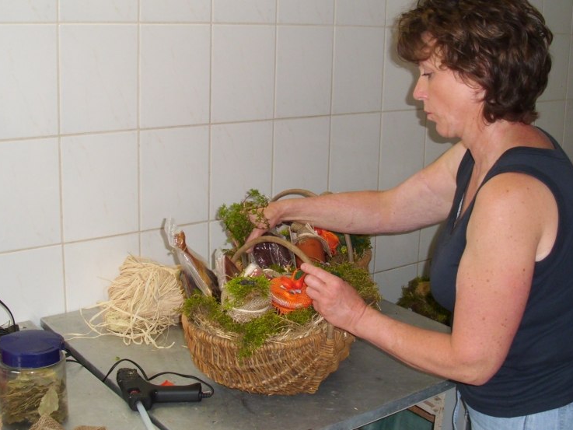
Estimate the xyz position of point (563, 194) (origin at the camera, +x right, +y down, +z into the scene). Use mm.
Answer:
(437, -32, 1263)

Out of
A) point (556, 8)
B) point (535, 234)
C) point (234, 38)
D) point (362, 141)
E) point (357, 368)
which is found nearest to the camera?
point (535, 234)

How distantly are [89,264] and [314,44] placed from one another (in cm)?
78

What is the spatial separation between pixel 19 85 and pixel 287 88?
0.67m

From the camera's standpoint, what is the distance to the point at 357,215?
178 centimetres

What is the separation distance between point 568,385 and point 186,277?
0.72 metres

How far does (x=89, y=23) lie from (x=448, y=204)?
0.84 m

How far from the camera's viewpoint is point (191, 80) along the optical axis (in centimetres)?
181

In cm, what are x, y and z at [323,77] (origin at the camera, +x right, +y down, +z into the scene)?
(9, -35, 206)

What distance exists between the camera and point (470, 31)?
4.17ft

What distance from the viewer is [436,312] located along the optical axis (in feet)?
7.17

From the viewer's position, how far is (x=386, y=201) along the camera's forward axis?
1.78 metres

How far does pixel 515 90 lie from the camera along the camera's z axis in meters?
1.29

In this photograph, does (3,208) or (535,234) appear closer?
(535,234)

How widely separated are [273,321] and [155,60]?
0.70 metres

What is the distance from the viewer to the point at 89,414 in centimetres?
135

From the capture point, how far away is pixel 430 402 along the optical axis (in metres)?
1.64

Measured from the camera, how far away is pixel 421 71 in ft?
4.55

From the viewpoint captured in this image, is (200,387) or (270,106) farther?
(270,106)

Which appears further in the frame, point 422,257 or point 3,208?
point 422,257

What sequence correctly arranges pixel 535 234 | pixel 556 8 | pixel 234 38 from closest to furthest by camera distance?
pixel 535 234, pixel 234 38, pixel 556 8

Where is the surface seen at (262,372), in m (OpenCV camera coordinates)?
(-0.04, 0.27, 1.37)

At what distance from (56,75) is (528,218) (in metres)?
0.97
